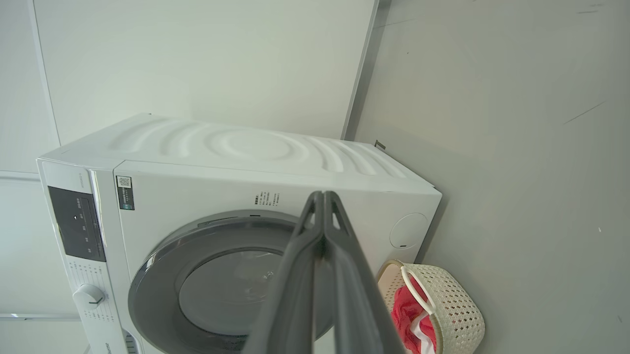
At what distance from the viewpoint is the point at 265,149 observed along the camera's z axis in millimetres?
645

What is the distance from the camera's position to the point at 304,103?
3.325 ft

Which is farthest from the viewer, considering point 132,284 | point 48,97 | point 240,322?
point 48,97

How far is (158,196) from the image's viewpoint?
1.464ft

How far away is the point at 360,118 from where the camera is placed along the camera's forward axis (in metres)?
1.093

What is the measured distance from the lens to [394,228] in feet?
1.815

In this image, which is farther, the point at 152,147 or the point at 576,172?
the point at 152,147

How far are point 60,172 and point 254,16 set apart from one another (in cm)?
78.1

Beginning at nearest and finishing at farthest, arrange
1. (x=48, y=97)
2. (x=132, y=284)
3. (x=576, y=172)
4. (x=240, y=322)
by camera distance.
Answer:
1. (x=576, y=172)
2. (x=132, y=284)
3. (x=240, y=322)
4. (x=48, y=97)

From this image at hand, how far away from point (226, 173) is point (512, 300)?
58.0cm

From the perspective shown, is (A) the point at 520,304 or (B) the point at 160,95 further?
(B) the point at 160,95

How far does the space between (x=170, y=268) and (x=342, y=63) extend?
93.0 cm

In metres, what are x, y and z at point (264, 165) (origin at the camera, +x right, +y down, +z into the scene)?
(-0.114, -0.068, 0.537)

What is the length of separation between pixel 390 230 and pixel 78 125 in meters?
1.219

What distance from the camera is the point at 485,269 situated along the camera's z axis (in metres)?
0.475

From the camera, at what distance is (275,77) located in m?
0.952

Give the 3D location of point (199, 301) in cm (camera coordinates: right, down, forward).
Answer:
(-27.9, 25.4, 57.2)

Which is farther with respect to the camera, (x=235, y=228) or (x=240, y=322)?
(x=240, y=322)

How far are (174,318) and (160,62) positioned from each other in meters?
0.873

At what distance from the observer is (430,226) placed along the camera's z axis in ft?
2.020

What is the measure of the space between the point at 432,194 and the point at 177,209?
0.536 metres

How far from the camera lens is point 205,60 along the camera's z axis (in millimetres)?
885

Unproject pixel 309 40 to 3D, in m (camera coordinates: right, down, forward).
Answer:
(-0.023, -0.602, 0.912)
